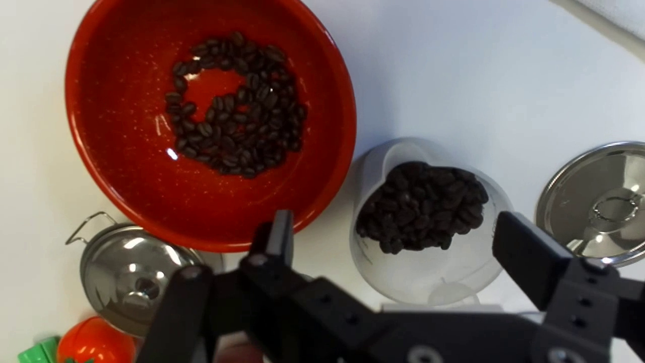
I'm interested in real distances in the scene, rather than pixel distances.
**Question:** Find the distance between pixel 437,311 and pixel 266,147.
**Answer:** 18.0 cm

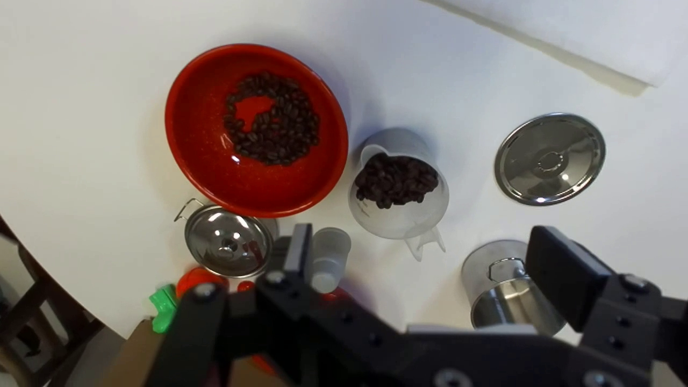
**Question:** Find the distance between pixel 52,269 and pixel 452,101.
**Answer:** 54.9 cm

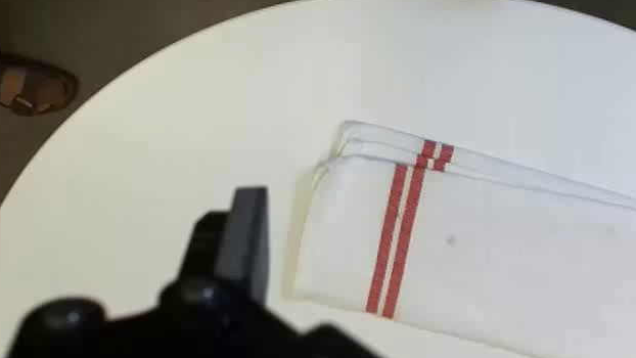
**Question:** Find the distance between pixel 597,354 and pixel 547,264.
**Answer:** 9.0 cm

